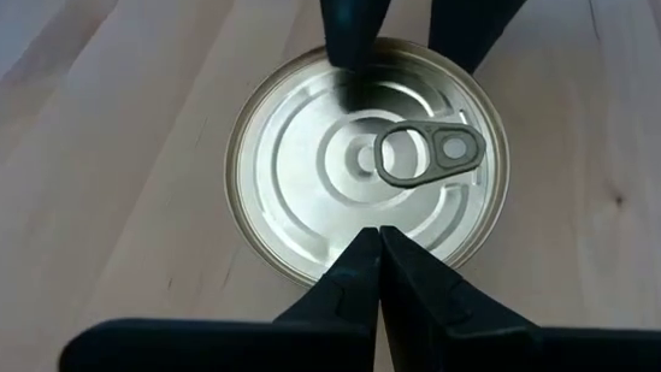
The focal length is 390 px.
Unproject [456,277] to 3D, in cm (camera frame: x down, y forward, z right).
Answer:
(1.8, 7.6, 2.5)

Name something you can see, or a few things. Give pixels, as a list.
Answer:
- pull ring (429, 153)

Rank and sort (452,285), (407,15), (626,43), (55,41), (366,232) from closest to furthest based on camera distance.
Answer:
(452,285), (366,232), (626,43), (407,15), (55,41)

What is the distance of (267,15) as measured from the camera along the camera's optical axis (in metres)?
0.21

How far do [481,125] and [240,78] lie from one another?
0.13m

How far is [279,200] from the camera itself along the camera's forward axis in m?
0.11

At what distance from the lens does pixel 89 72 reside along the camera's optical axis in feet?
0.71

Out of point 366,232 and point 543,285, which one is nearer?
point 366,232

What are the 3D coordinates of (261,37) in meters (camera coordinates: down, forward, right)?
(-0.079, 0.206, -0.037)

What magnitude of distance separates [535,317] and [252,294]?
0.10 meters

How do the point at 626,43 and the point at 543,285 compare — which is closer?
the point at 543,285

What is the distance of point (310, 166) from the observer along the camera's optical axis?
4.36 inches

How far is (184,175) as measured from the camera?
17.1 centimetres

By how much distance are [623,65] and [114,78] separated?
0.25 meters

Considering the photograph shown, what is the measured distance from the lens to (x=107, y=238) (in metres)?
0.16

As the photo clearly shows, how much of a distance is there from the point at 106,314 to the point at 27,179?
88 millimetres

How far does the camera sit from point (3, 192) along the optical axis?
0.18m

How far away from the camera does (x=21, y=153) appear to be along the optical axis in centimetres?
19.5
